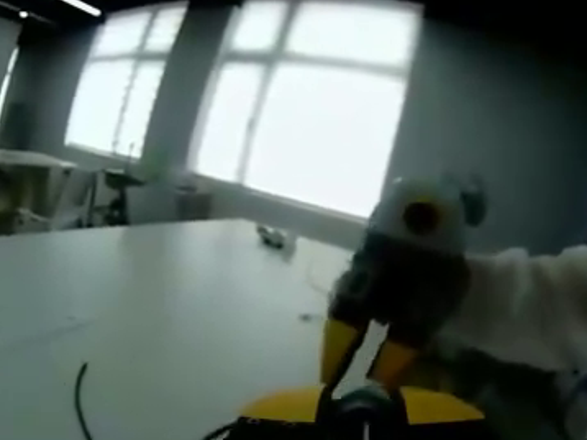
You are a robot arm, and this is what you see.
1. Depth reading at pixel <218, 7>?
Its depth is about 280 cm.
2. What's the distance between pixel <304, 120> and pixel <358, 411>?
Somewhere around 264 cm.
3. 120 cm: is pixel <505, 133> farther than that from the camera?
yes
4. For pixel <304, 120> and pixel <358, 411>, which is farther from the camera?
Pixel <304, 120>, I'd say.
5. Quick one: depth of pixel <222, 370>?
About 58 cm.
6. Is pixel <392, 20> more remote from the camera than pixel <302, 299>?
yes
